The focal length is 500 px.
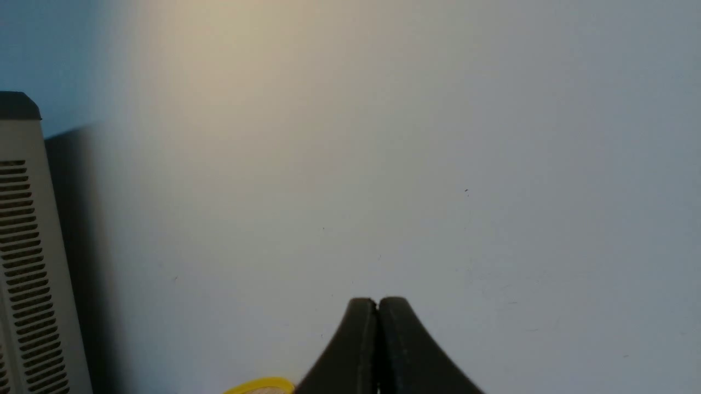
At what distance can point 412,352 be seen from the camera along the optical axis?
0.289 feet

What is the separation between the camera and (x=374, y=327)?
9.9 cm

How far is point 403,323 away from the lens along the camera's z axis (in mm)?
100

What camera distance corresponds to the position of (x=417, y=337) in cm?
9.4
